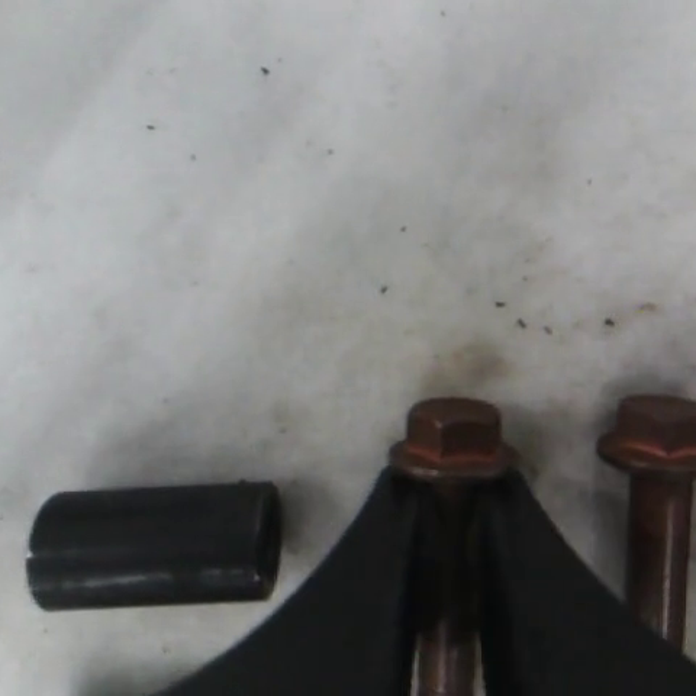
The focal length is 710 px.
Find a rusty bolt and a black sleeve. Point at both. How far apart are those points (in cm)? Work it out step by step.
Rusty bolt: at (456, 434), depth ≈ 10.5 cm
Black sleeve: at (151, 544), depth ≈ 10.6 cm
Gap across the image ≈ 4.7 cm
Depth gap = 10.6 − 10.5 = 0.1 cm
Total distance = √(gap across the image² + depth gap²) = √(4.7² + 0.1²) = 4.7 cm
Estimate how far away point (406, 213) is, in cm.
12.0
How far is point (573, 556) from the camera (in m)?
0.087
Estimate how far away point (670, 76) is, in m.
0.121
